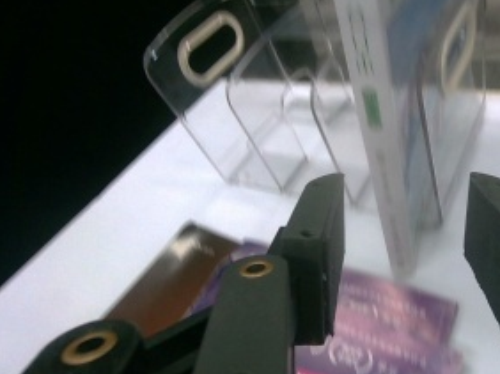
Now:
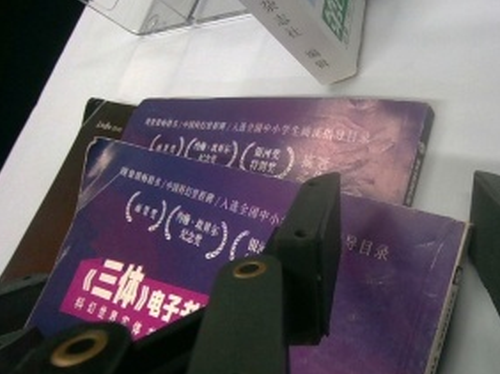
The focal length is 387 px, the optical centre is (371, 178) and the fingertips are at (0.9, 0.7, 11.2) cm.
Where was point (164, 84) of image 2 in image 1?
[253, 229]
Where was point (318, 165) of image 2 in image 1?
[393, 322]
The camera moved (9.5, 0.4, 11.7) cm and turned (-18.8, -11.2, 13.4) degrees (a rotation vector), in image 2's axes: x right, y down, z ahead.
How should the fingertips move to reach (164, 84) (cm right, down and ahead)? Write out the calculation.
In image 1: (253, 229)
Lens distortion: small
With the camera's turn undone = (253, 229) rotated by (18.8, 11.2, -13.4) degrees = (332, 119)
Disparity in x = 332 - 164 = 168 px
Pixels from centre = 332 - 371 = -39 px
Depth = (focal length * move right - pixels from centre * move ahead) / disparity = (387 * 9.5 - (-39) * 11.7) / 168 = (3676.5 - (-456.3)) / 168 = 4132.8 / 168 = 24.6 cm
Right of the camera = (x - centre x) * depth / focal length = (164 - 371) * 24.6 / 387 = -13.2 cm
Down from the camera = (y - centre y) * depth / focal length = (84 - 178) * 24.6 / 387 = -6.0 cm
From the fingertips = (right, down, depth) - fingertips = (-13.2, -6.0, 24.6) - (0.9, 0.7, 11.2) = (-14.1, -6.7, 13.4) cm
Between the fingers? no
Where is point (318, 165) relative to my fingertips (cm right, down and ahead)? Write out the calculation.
In image 1: (393, 322)
Lens distortion: small
With the camera's turn undone = (393, 322) rotated by (18.8, 11.2, -13.4) degrees = (485, 175)
Disparity in x = 485 - 318 = 167 px
Pixels from centre = 485 - 371 = 114 px
Depth = (focal length * move right - pixels from centre * move ahead) / disparity = (387 * 9.5 - 114 * 11.7) / 167 = (3676.5 - 1333.8) / 167 = 2342.7 / 167 = 14.0 cm
Right of the camera = (x - centre x) * depth / focal length = (318 - 371) * 14.0 / 387 = -1.9 cm
Down from the camera = (y - centre y) * depth / focal length = (165 - 178) * 14.0 / 387 = -0.5 cm
From the fingertips = (right, down, depth) - fingertips = (-1.9, -0.5, 14.0) - (0.9, 0.7, 11.2) = (-2.8, -1.2, 2.8) cm
Between the fingers? no
